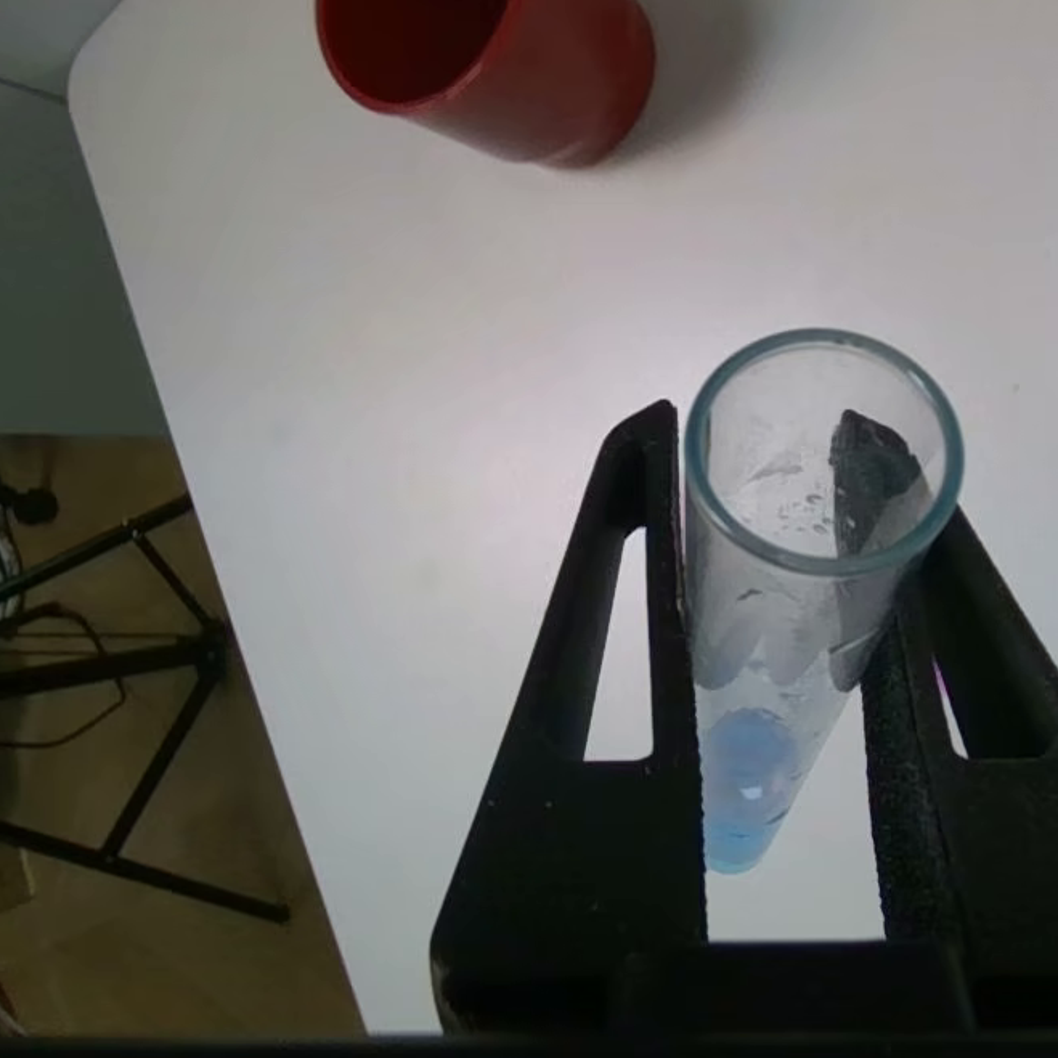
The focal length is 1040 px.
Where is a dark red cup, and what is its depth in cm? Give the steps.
Position in the image: (538, 81)
Edges: (318, 36), (651, 36)
Apparent size = 651 - 318 = 333 px
True size: about 11.0 cm
Depth = focal length * true size / apparent size = 1040 * 11.0 / 333 = 34.4 cm
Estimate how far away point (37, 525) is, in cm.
184.9
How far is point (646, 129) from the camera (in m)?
0.377
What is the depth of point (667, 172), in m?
0.374
